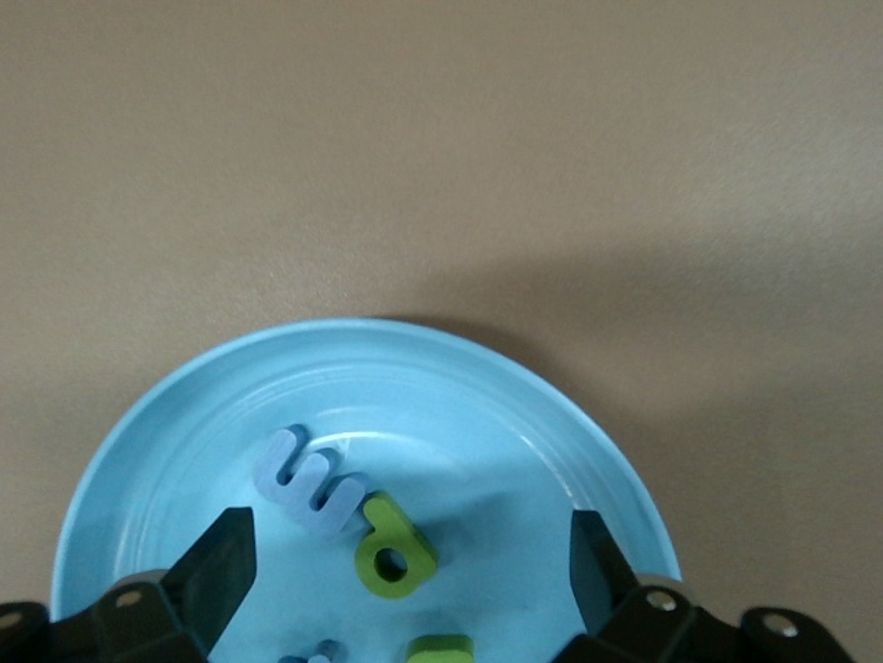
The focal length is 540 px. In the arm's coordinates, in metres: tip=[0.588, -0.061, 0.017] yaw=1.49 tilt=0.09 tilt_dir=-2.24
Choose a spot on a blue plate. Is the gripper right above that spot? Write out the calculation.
Blue plate: pixel (479, 449)
Where the gripper would land: (417, 523)
Gap right in the picture ≈ 0.020 m
Gap up in the picture ≈ 0.025 m
Picture right, in the arm's axes = (cos(yaw), sin(yaw)) = (cos(1.49), sin(1.49)) = (0.081, 0.997)
Picture up, in the arm's axes = (-sin(yaw), cos(yaw)) = (-0.997, 0.081)
Move = gap right × picture right + gap up × picture up = 0.020 × (0.081, 0.997) + 0.025 × (-0.997, 0.081) = (-0.023, 0.022) m
Goal = tip + move = (0.588, -0.061) + (-0.023, 0.022) = (0.565, -0.039) m
Distance to move = √((-0.023)² + 0.022²) = 0.032 m
Lined up (within 0.02 m)? 0.032 ≥ 0.02, so no
